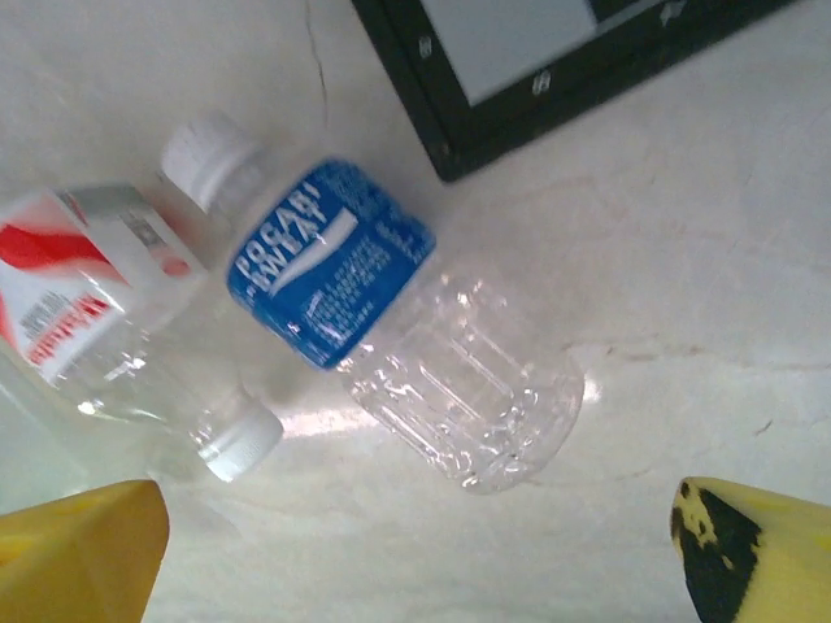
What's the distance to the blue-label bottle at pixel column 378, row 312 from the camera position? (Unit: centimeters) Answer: Roughly 16.0 cm from the viewpoint.
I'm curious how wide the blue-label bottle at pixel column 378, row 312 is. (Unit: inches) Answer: Looks like 2.3 in.
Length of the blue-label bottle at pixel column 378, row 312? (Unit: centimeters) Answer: It's about 19.7 cm long.
